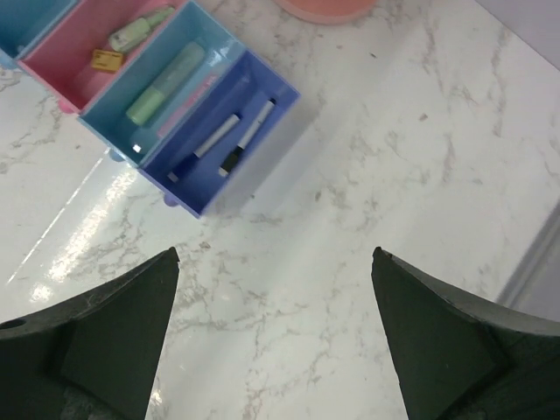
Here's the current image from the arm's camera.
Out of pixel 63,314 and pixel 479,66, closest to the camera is pixel 63,314.
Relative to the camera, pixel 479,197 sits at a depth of 45 centimetres.
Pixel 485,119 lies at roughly 46 centimetres from the camera.
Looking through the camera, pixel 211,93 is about 35 centimetres away.
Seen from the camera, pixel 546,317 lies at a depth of 46 centimetres.
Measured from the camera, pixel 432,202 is 45 centimetres away.
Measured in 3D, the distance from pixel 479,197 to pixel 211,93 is 37 centimetres.
